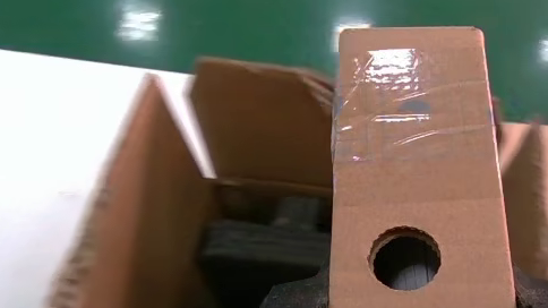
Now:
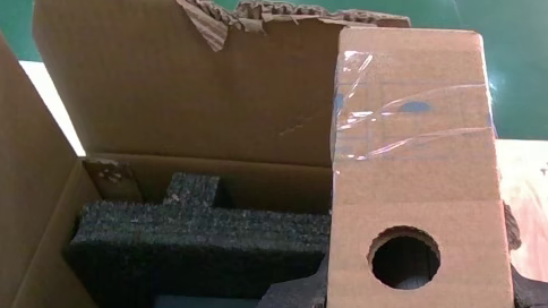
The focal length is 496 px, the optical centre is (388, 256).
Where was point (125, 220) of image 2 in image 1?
[244, 239]
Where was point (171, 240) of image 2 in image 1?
[281, 260]
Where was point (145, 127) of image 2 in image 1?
[264, 161]
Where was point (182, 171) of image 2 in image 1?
[289, 194]
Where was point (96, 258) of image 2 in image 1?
[220, 267]
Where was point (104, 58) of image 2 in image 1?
[241, 113]
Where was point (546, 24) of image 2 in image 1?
out of view
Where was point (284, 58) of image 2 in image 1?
hidden
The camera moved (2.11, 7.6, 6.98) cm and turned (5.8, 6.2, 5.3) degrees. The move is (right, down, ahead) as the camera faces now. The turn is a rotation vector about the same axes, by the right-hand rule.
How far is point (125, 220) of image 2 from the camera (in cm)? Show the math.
In image 1: (244, 239)
Lens distortion: small
Without the rotation = (244, 239) rotated by (-5.8, -6.2, -5.3) degrees = (185, 306)
Disparity in y = 306 - 220 = 86 px
Pixels from centre = 306 - 256 = 50 px
Depth = (focal length × move down - pixels from centre × move ahead) / disparity = (496 × 7.6 - 50 × 6.98) / 86 = (3769.6 - 349) / 86 = 3420.6 / 86 = 39.8 cm
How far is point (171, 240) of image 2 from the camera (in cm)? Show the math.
In image 1: (281, 260)
Lens distortion: small
Without the rotation = (281, 260) rotated by (-5.8, -6.2, -5.3) degrees = (226, 324)
Disparity in y = 324 - 240 = 84 px
Pixels from centre = 324 - 256 = 68 px
Depth = (focal length × move down - pixels from centre × move ahead) / disparity = (496 × 7.6 - 68 × 6.98) / 84 = (3769.6 - 474.64) / 84 = 3294.96 / 84 = 39.2 cm
